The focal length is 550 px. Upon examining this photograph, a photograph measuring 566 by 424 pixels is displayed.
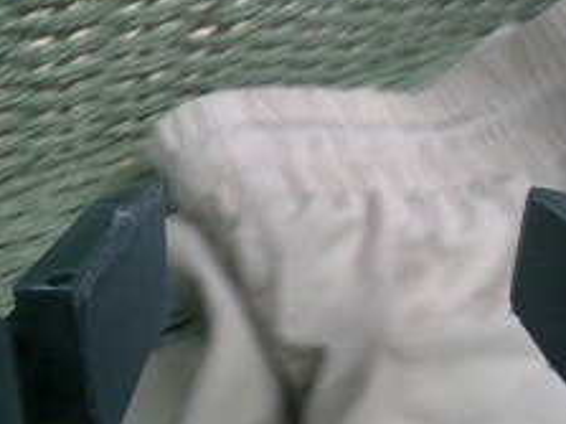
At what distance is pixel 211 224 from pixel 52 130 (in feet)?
0.26

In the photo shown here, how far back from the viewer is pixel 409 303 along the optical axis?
15.5cm

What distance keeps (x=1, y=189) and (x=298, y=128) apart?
10.5cm

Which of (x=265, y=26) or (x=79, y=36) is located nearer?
(x=79, y=36)

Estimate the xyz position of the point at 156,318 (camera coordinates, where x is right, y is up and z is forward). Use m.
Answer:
(-0.023, -0.019, 0.099)

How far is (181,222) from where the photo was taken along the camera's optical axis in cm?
14.7

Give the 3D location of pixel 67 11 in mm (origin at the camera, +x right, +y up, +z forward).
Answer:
(-59, 55, 150)

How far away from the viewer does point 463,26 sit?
273 mm

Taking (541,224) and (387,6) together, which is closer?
(541,224)

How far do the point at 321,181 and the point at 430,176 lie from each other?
4.6 cm

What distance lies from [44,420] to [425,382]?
0.10m

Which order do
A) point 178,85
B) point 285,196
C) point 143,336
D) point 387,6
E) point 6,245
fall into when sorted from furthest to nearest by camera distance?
point 387,6 → point 178,85 → point 6,245 → point 285,196 → point 143,336

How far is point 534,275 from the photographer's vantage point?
0.316 ft

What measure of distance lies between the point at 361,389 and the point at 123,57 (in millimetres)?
124

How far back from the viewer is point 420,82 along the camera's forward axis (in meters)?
0.27

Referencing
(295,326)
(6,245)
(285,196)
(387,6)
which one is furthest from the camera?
(387,6)

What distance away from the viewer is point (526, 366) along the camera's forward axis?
0.15 m

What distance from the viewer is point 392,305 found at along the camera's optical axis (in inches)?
5.84

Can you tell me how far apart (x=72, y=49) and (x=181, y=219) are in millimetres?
62

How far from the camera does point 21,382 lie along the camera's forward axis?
6.5 cm

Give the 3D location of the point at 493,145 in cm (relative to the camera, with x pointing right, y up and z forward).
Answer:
(7.7, 2.4, 19.9)

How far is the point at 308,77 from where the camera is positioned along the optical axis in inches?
9.30
